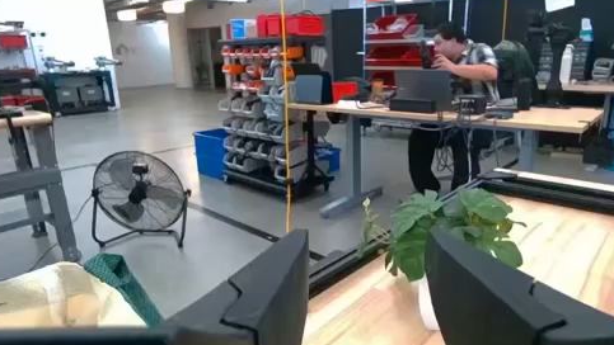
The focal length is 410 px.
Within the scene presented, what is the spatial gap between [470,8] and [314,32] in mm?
2886

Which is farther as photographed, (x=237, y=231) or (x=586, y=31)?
(x=586, y=31)

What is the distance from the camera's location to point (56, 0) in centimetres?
534.6

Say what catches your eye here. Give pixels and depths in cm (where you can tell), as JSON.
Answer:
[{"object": "person", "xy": [457, 56]}, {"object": "bag", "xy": [26, 297], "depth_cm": 21.8}]

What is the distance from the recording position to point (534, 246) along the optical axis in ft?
1.779

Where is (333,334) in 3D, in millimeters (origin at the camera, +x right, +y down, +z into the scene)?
(26, 156, 392)

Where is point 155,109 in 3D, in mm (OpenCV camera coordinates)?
(-2051, -854, 5743)

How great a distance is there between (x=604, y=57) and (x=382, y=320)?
188.26 inches

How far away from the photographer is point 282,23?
9.153 feet

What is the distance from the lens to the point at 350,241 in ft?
8.627

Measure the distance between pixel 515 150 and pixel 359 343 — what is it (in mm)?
2407

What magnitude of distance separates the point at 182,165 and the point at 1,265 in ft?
6.963

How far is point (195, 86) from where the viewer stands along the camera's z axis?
19.546 ft

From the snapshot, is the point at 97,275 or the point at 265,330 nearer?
the point at 265,330

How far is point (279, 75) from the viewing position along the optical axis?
10.055 ft

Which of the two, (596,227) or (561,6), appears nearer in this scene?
(596,227)

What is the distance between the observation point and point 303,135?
330.3cm

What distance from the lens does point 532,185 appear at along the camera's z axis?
0.768 metres
